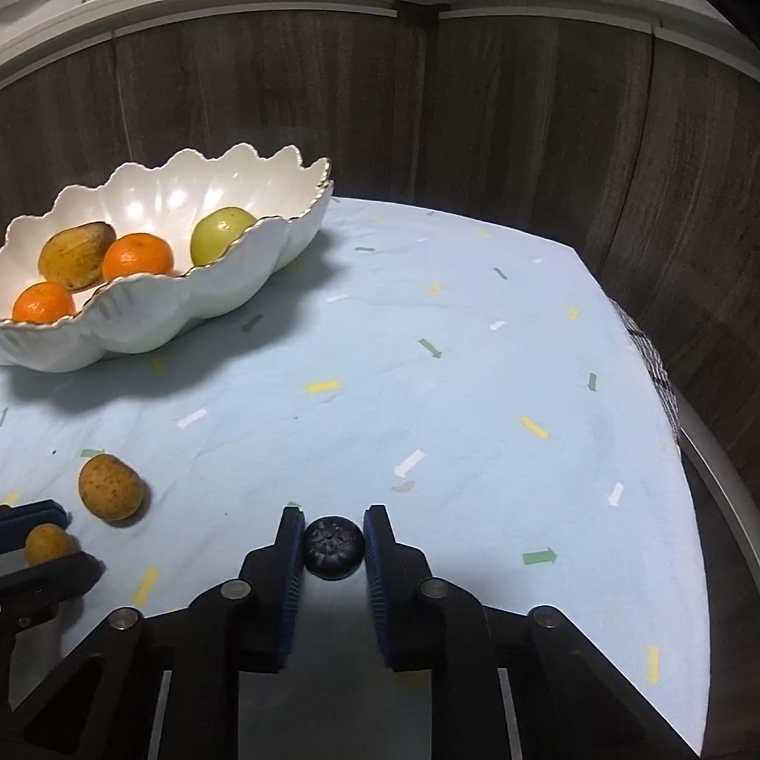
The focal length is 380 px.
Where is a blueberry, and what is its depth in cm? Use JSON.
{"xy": [332, 539], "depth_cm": 11.6}
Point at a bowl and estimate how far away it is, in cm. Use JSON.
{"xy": [132, 314], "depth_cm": 13.0}
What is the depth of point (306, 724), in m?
0.084
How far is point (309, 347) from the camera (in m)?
0.188
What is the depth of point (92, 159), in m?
0.342
